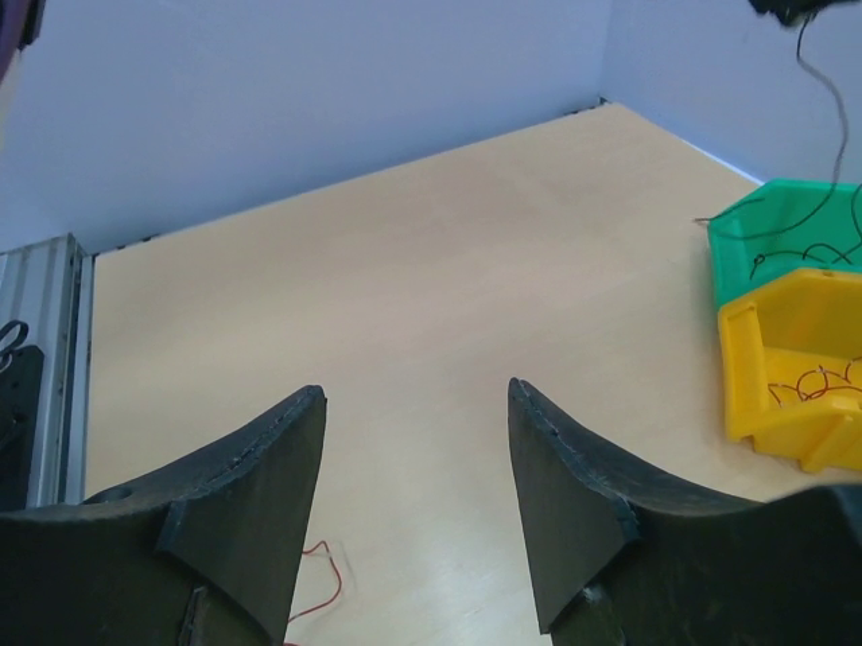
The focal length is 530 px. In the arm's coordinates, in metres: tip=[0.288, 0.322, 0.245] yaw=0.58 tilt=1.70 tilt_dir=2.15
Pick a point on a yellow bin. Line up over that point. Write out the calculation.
Yellow bin: pixel (791, 335)
Spot straight below the gripper: below the image
Gap right in the image ≈ 0.268 m
Gap up in the image ≈ 0.196 m
Image right, in the arm's axes = (cos(yaw), sin(yaw)) = (cos(0.58), sin(0.58)) = (0.836, 0.548)
Image up, in the arm's axes = (-sin(yaw), cos(yaw)) = (-0.548, 0.836)
Move = gap right × image right + gap up × image up = 0.268 × (0.836, 0.548) + 0.196 × (-0.548, 0.836) = (0.117, 0.311) m
Target = tip + move = (0.288, 0.322) + (0.117, 0.311) = (0.405, 0.633) m
Length of the move = √(0.117² + 0.311²) = 0.332 m
Lined up to begin with (within 0.02 m)? 0.332 ≥ 0.02, so no
